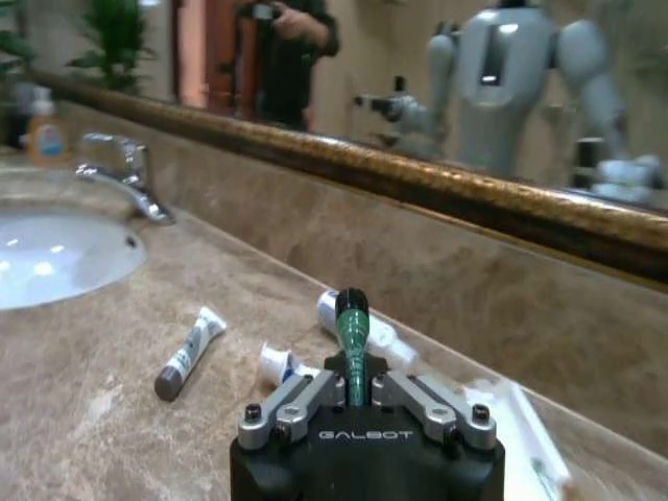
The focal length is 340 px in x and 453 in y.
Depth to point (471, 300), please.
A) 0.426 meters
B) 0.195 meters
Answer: A
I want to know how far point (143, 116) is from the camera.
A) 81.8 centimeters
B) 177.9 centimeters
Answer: A
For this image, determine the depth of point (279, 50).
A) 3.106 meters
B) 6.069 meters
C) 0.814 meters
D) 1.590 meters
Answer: D
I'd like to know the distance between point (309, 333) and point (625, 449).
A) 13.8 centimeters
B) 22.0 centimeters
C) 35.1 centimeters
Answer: C
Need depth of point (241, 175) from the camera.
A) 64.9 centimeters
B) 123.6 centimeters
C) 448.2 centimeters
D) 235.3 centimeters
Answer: A
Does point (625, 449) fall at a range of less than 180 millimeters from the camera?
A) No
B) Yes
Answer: A
